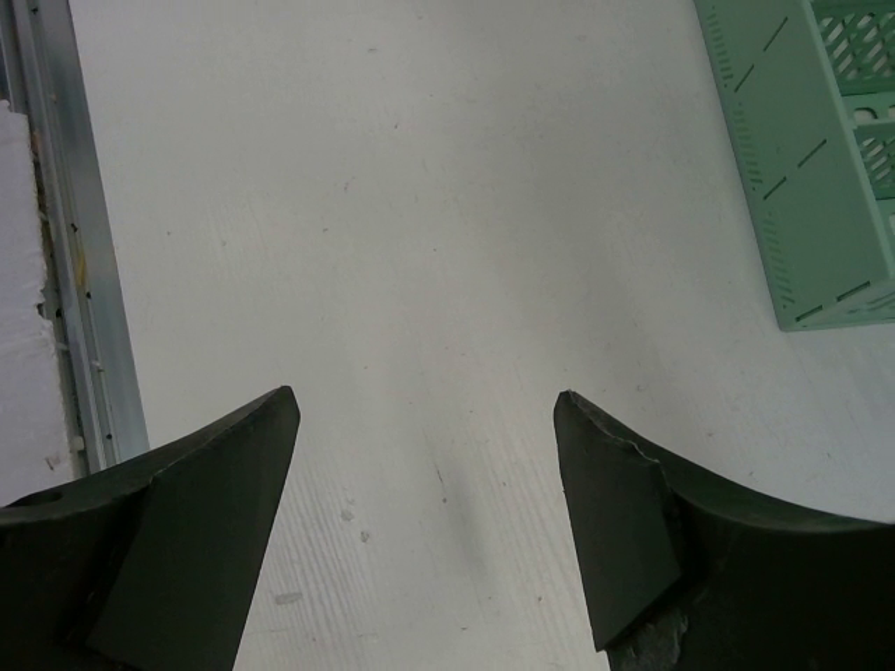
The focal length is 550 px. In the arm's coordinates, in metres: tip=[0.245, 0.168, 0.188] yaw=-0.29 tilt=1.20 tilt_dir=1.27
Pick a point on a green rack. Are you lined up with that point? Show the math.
Green rack: pixel (803, 69)
Going straight down, the gripper lands at: (431, 464)
Error right in the image ≈ 0.199 m
Error up in the image ≈ 0.204 m
Image right, in the arm's axes = (cos(yaw), sin(yaw)) = (cos(-0.29), sin(-0.29)) = (0.958, -0.286)
Image up, in the arm's axes = (-sin(yaw), cos(yaw)) = (0.286, 0.958)
Move = error right × image right + error up × image up = 0.199 × (0.958, -0.286) + 0.204 × (0.286, 0.958) = (0.249, 0.139) m
New position = tip + move = (0.245, 0.168) + (0.249, 0.139) = (0.494, 0.307) m
Distance to move = √(0.249² + 0.139²) = 0.285 m
Lined up (within 0.02 m)? 0.285 ≥ 0.02, so no
